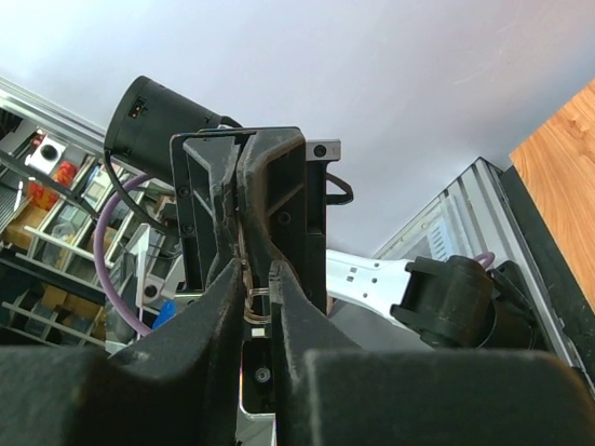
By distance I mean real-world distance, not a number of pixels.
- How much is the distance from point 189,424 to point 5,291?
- 202.0in.
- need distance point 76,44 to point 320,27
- 13.6in.
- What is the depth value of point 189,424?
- 2.4in.
